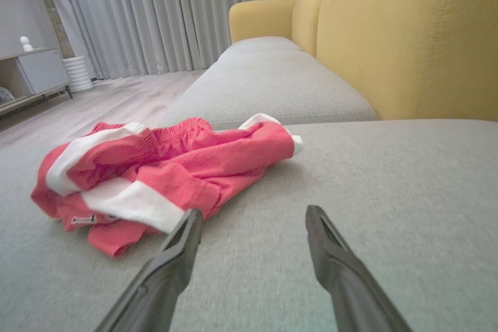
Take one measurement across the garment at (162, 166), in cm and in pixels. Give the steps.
True span ≈ 24.3 cm
Opposite edges: (47, 214), (274, 120)
Span in pixels = sqrt((274 - 47)^2 + (214 - 120)^2) = 246 px
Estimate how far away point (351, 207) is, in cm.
22.9
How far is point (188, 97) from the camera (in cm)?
75.6
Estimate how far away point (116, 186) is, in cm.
21.4
